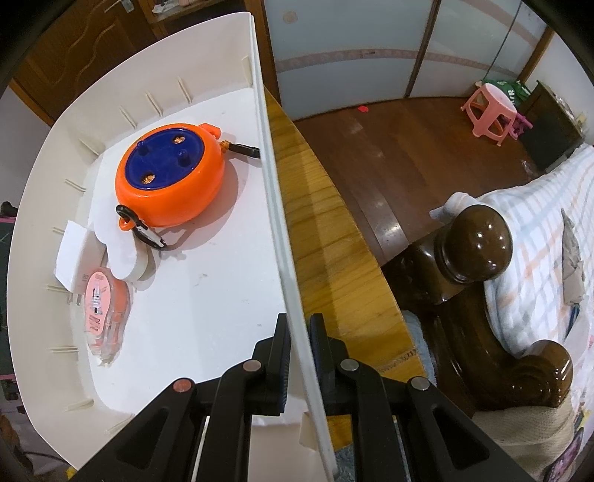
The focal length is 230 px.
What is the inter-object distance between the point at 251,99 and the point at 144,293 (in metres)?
0.194

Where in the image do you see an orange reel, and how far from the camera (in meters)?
(171, 178), 0.113 meters

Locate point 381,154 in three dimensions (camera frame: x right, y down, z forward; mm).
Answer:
(363, -482, 903)

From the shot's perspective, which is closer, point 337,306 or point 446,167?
point 337,306

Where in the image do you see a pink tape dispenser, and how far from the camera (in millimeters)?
(105, 311), 123 millimeters

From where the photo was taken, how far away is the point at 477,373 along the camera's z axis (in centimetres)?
34.4

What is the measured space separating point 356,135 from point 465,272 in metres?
0.889

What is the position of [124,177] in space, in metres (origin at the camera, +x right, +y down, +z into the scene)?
(-0.109, -0.053, 0.104)

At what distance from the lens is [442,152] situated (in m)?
0.904

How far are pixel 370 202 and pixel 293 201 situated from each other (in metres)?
0.782

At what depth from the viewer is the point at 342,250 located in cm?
14.2

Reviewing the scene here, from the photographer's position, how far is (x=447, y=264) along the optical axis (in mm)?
309

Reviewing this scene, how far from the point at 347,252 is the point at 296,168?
0.071m

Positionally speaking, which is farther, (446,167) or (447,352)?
(446,167)

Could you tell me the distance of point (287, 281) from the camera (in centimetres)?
5.2

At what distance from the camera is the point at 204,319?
136mm

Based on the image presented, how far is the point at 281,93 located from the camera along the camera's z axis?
772 millimetres

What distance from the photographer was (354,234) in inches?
5.66

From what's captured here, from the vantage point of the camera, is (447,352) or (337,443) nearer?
(337,443)
